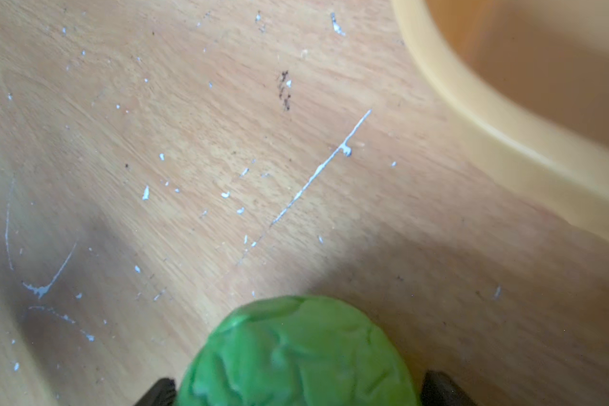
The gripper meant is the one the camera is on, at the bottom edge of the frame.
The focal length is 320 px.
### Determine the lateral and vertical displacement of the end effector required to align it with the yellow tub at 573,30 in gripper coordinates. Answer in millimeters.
89 mm right, 90 mm up

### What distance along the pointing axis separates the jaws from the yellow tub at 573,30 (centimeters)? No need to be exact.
5 cm

